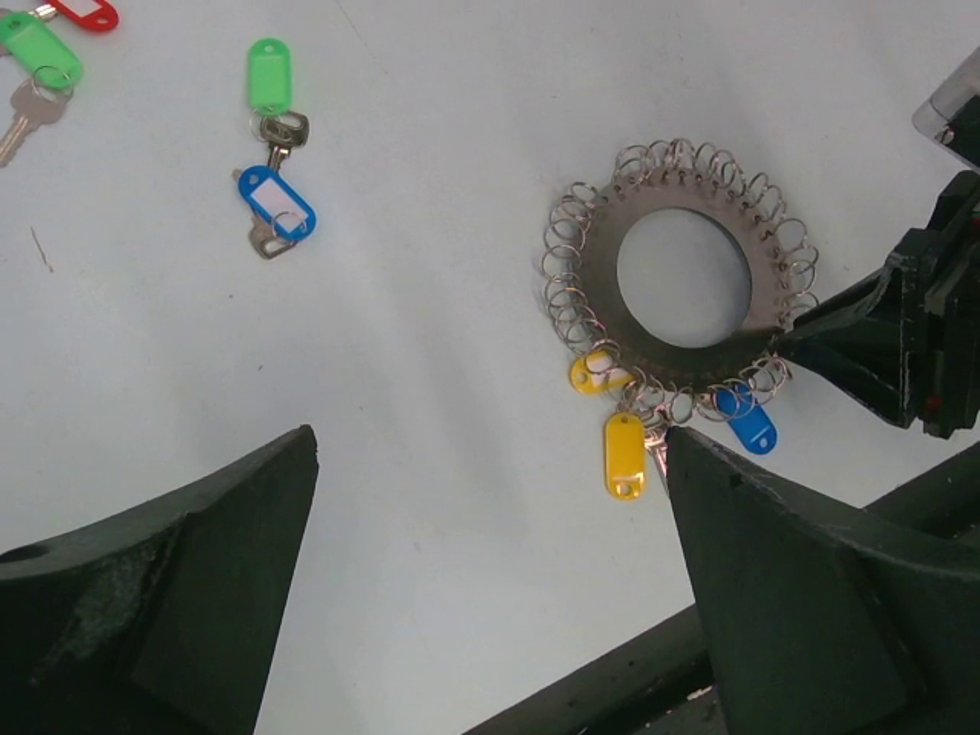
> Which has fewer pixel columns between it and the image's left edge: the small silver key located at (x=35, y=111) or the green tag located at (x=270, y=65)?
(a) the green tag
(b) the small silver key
(b)
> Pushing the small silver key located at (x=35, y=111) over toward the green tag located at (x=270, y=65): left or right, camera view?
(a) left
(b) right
(b)
